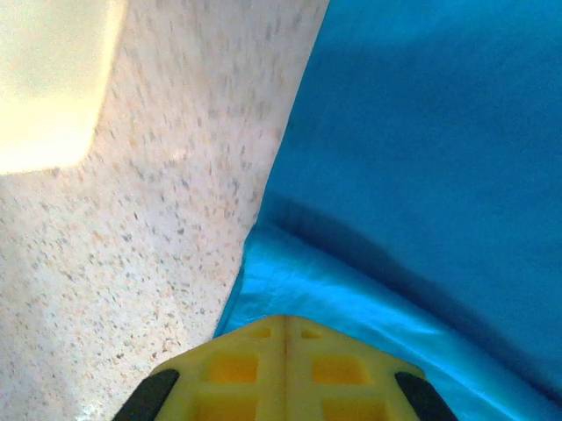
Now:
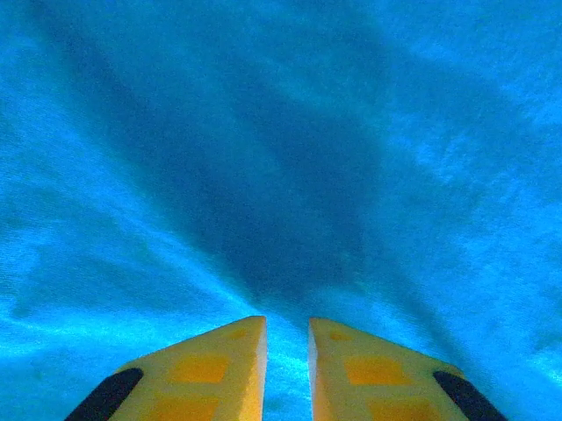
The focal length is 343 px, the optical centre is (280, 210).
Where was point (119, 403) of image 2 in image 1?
on the gripper
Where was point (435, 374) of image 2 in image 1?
on the gripper
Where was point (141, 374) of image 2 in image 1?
on the gripper
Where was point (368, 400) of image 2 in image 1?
on the gripper
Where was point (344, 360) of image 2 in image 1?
on the gripper
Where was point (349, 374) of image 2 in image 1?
on the gripper
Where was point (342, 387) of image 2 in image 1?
on the gripper
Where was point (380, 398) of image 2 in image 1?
on the gripper
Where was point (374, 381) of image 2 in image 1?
on the gripper
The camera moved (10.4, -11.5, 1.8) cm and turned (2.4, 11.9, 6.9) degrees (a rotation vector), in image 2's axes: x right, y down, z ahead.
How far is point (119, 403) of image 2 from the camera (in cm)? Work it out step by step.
Match in image 1: it moves with the camera, so can't triangulate
Depth ≈ 5.4 cm
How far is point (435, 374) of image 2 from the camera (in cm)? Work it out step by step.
Match in image 1: it moves with the camera, so can't triangulate
Depth ≈ 6.2 cm
